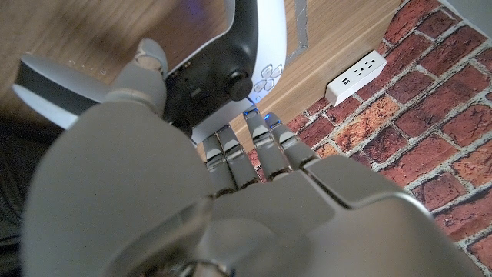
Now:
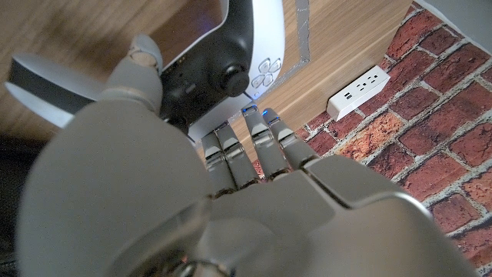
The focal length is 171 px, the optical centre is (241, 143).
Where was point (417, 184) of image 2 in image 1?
[410, 164]
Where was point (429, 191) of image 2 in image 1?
[421, 171]
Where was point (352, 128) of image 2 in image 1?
[350, 112]
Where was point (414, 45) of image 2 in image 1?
[412, 28]
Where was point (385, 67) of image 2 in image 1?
[383, 51]
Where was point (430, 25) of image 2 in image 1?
[428, 8]
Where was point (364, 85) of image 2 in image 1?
[362, 70]
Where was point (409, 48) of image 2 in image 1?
[407, 31]
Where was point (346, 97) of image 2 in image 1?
[344, 82]
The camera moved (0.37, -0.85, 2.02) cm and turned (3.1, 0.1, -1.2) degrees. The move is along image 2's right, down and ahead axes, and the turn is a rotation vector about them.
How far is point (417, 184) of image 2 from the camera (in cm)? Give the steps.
Same point in image 1: (410, 164)
Lens distortion: small
Without the rotation = (410, 164) rotated by (-3.1, -0.1, 1.2) degrees = (410, 177)
Disparity in x = 410 - 417 = -7 px, too small to triangulate
Estimated depth ≈ 41.4 cm
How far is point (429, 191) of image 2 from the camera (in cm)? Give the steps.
Same point in image 1: (421, 171)
Lens distortion: small
Without the rotation = (421, 171) rotated by (-3.1, -0.1, 1.2) degrees = (422, 184)
Disparity in x = 422 - 429 = -7 px, too small to triangulate
Estimated depth ≈ 40.0 cm
